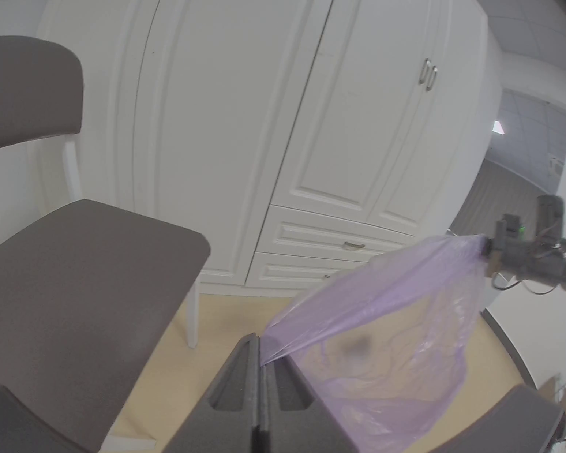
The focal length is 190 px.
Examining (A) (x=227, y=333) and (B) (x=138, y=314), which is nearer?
(B) (x=138, y=314)

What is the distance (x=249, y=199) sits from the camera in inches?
21.66

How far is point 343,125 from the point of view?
506 mm

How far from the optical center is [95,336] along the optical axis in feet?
0.385

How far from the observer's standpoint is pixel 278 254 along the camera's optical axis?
691 mm

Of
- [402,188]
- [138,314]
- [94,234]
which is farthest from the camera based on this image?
[402,188]

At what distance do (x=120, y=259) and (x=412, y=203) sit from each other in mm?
977

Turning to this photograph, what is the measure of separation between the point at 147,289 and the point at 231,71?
18.86 inches

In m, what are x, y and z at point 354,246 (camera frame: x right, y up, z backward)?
(0.296, -0.077, -0.761)

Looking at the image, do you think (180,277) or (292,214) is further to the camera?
(292,214)

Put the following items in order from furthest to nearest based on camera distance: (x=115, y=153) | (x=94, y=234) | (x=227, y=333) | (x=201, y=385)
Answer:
(x=227, y=333), (x=201, y=385), (x=115, y=153), (x=94, y=234)

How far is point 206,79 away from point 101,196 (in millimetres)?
433

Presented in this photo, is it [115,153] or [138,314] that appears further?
[115,153]

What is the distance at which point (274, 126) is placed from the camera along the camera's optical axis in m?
0.461

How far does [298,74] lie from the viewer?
405 mm

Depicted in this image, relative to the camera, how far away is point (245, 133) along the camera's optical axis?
1.476ft

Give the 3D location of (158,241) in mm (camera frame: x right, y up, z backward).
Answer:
(-213, -24, -282)

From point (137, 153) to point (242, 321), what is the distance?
67.0 centimetres

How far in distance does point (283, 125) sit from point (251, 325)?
691 millimetres

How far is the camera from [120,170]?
391mm

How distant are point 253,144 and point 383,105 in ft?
1.373

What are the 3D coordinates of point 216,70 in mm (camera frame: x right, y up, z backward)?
(-142, 365, -352)

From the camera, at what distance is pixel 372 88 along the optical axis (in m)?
0.465
